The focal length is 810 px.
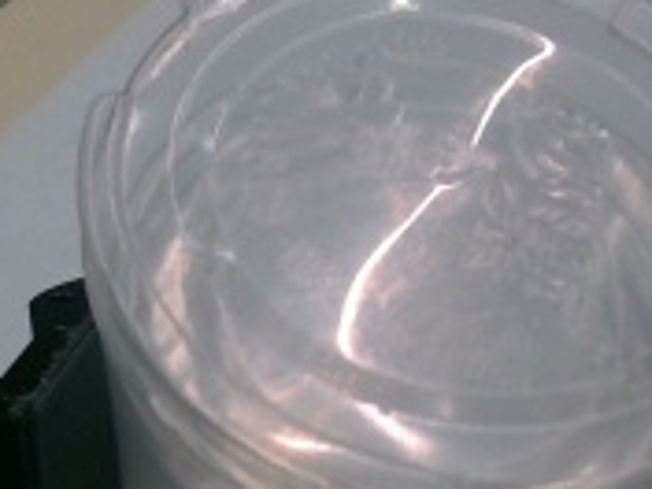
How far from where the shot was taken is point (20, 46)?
384 millimetres

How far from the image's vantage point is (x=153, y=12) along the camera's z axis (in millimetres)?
375

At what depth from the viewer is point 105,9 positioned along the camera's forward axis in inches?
15.88

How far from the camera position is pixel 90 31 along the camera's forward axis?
392 millimetres

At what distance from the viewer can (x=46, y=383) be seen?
78mm

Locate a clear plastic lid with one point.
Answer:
(468,227)
